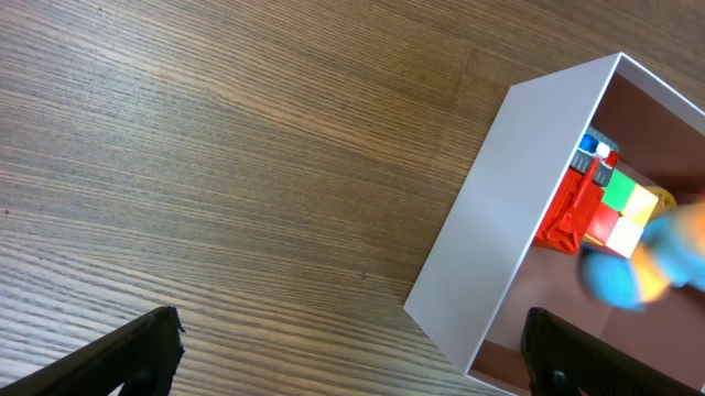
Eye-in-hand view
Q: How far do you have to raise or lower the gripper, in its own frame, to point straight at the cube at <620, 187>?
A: down 2.7 centimetres
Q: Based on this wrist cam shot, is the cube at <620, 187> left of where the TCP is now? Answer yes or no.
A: no
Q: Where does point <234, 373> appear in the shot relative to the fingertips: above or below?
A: below
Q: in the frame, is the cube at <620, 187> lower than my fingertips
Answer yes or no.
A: no
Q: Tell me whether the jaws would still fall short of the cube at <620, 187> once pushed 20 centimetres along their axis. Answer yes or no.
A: no
